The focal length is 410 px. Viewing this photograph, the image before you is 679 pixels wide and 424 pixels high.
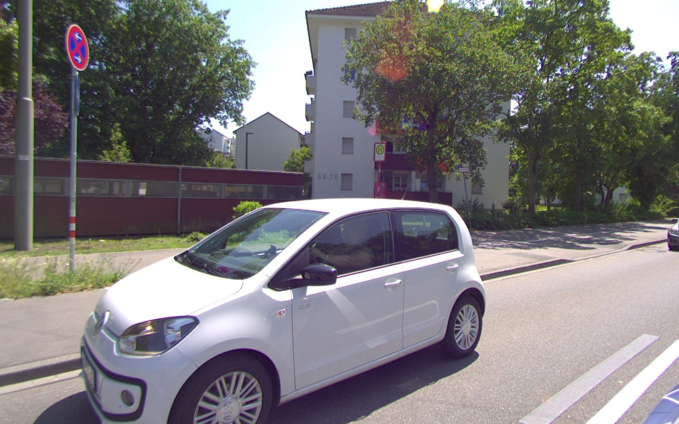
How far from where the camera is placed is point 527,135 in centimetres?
2162

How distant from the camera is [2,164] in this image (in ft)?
37.2

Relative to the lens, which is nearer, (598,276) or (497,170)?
(598,276)

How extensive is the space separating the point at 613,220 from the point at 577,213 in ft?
15.7

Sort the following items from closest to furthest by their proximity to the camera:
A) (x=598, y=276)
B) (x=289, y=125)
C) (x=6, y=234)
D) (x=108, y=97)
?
(x=598, y=276)
(x=6, y=234)
(x=108, y=97)
(x=289, y=125)

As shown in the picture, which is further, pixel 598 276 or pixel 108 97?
pixel 108 97

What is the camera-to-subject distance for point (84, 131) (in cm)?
3519

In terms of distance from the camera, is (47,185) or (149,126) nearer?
(47,185)

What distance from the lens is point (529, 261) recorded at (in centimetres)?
938

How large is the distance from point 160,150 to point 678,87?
48.3 m

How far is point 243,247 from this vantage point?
12.8 ft

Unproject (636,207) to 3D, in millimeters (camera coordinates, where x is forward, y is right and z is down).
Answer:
(29316, 21803, -322)

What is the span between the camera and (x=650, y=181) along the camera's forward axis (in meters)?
32.9

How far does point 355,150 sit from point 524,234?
16674 mm

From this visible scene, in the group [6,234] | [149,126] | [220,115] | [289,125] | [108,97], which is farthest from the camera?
[289,125]

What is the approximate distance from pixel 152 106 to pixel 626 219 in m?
43.8

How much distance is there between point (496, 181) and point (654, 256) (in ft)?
64.8

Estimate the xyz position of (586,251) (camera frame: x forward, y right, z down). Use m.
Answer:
(12.17, 7.47, 1.13)

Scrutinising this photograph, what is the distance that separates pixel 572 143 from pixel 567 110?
2363mm

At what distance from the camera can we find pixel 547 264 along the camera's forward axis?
9.54 meters

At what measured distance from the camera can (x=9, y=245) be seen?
10.9m

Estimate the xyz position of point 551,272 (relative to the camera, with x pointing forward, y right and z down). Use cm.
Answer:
(873, 457, 125)

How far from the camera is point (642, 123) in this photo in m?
26.3
